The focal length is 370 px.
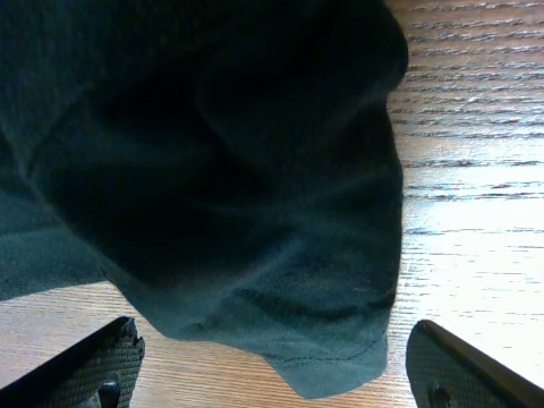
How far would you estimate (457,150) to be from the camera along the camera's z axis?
0.09 m

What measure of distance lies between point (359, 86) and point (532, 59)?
0.128 feet

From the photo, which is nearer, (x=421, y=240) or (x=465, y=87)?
(x=465, y=87)

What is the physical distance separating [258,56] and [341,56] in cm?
1.6

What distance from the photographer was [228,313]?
0.10 metres

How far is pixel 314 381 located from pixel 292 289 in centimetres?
4.9

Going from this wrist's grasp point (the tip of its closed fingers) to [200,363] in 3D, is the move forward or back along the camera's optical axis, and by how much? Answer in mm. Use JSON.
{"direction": "forward", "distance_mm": 55}

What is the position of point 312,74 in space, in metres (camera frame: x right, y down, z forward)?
(0.008, -0.026, 0.073)

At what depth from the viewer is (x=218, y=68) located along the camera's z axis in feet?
0.25

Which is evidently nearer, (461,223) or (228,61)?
(228,61)

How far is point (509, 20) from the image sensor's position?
75mm

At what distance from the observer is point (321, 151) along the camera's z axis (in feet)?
0.25

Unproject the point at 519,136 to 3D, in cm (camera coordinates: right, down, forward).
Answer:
(5.9, -1.6, 8.6)

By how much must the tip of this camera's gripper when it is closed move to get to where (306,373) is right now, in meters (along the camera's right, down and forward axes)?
(0.011, 0.021, 0.025)

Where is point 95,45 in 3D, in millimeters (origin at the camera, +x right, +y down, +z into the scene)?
(-36, -32, 74)

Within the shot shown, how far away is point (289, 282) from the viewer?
0.09 metres

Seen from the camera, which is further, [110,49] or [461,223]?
[461,223]

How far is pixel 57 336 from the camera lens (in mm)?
157

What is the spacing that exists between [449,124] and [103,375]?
0.313ft

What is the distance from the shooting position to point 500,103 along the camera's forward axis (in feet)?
0.27

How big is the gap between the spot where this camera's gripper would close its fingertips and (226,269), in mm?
24

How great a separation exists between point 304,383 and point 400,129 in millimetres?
89

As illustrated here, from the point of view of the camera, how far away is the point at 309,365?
11.6 centimetres

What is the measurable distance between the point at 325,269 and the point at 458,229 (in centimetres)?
4.0

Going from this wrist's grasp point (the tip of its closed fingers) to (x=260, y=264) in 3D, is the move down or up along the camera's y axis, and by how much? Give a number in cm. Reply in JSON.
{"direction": "up", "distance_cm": 2.0}
